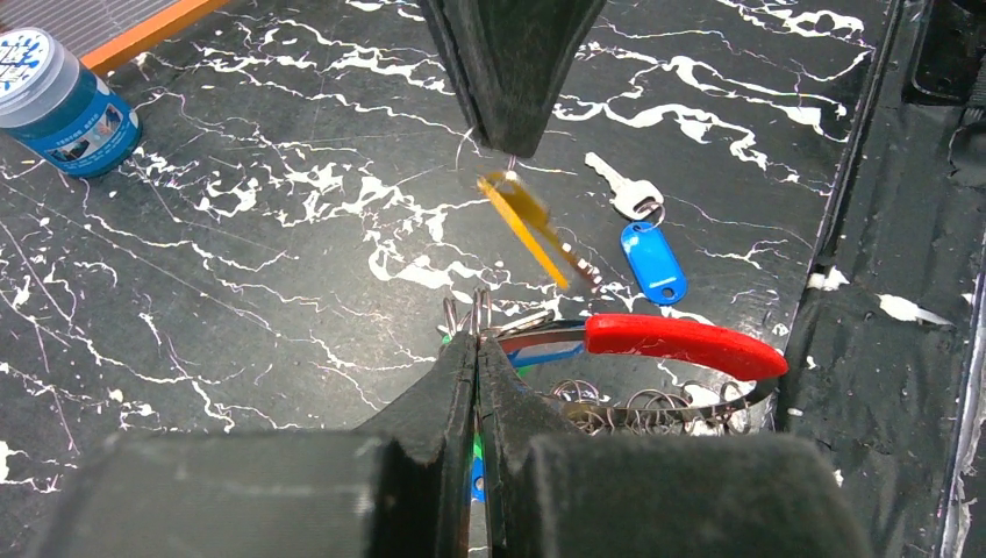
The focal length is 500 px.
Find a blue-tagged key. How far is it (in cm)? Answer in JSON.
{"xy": [648, 252], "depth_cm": 26.1}
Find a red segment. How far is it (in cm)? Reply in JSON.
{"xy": [621, 334], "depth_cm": 14.2}
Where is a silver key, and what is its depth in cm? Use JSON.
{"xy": [638, 198], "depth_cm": 27.8}
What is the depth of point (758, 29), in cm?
31.8
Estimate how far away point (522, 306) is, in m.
0.262
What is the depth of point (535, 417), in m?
0.084
